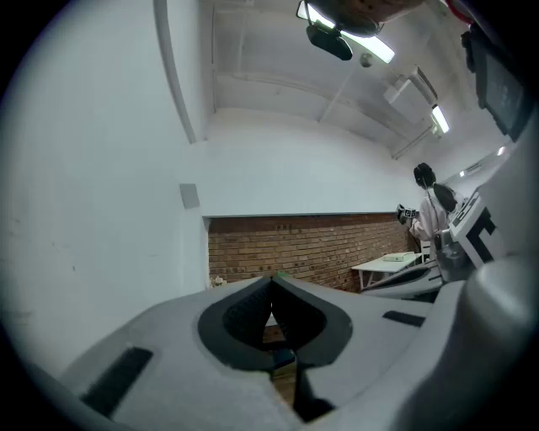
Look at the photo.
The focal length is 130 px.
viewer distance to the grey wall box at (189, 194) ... 97.0 cm.
